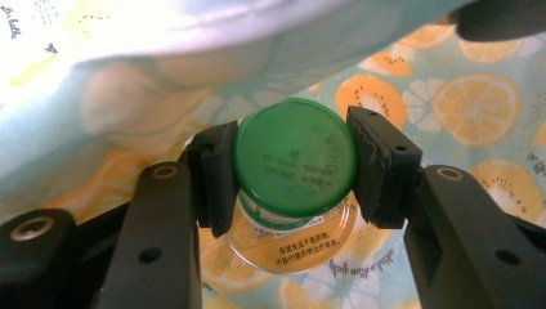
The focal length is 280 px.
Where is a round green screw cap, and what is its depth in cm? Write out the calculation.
Position in the image: (294, 153)
Edges: (235, 157), (356, 157)
Apparent size = 356 − 235 = 121 px
Actual size ≈ 4.0 cm
Depth = focal length × actual size ÷ apparent size = 280 × 4.0 ÷ 121 = 9.3 cm
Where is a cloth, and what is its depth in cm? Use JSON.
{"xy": [85, 102], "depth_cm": 5.9}
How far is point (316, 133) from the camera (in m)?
0.094
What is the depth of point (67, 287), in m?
0.059
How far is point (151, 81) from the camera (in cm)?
6.1
